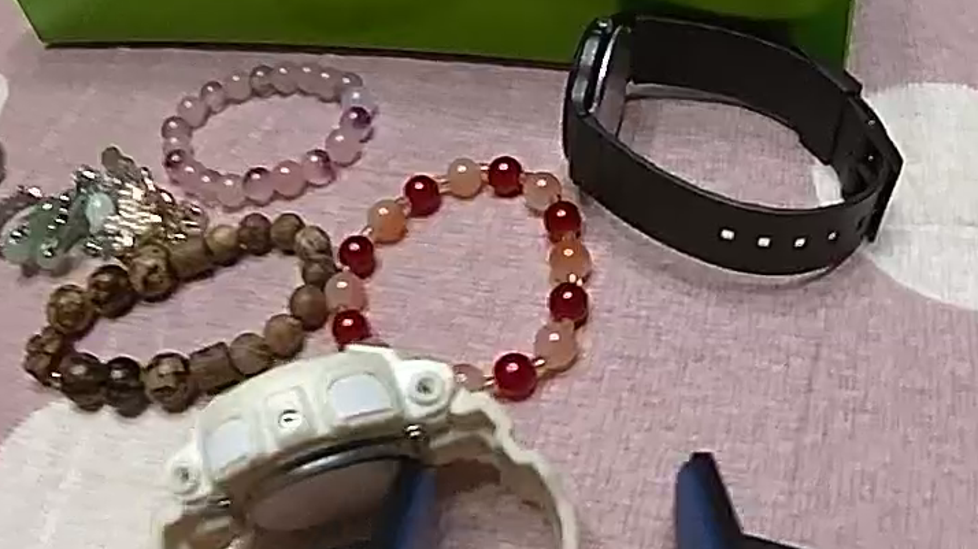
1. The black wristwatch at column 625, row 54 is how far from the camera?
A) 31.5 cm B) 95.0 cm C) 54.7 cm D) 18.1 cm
D
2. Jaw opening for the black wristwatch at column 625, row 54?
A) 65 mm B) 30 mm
A
